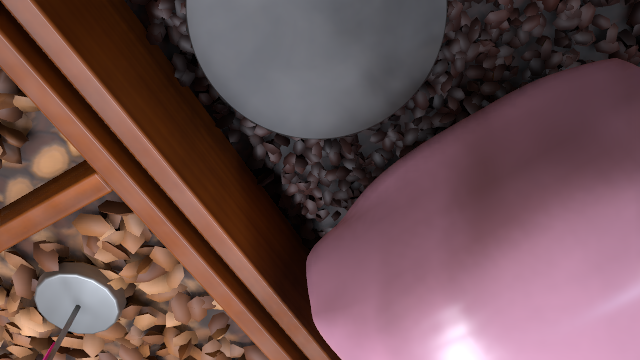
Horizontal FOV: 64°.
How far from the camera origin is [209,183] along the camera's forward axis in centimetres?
31.3

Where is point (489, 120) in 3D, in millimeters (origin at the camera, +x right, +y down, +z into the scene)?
(98, -34, 299)

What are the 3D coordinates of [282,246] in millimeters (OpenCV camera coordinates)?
(-27, 48, 372)

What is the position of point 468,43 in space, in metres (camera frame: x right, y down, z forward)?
(0.093, -0.086, 0.325)

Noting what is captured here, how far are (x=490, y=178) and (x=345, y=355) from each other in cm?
11.6

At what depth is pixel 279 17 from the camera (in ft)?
0.973

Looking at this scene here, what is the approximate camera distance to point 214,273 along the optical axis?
307 millimetres

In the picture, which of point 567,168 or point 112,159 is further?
point 112,159

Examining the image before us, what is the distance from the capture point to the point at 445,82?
1.108 feet

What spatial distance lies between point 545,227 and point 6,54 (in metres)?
0.254

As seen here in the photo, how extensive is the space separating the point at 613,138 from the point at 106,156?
24.4 cm

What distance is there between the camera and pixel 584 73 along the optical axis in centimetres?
28.1

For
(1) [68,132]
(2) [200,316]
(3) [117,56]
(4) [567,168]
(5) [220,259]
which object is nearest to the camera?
(4) [567,168]

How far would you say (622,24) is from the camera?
1.073ft

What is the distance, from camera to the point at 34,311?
33.5 centimetres

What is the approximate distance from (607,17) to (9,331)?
17.34 inches

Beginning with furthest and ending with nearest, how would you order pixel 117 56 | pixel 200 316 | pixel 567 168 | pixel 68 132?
pixel 200 316 → pixel 117 56 → pixel 68 132 → pixel 567 168

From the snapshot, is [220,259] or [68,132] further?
[220,259]

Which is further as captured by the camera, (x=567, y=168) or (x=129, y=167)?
(x=129, y=167)

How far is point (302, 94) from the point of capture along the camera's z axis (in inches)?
12.63

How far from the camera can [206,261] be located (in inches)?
11.97

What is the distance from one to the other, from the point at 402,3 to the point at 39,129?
0.696 feet
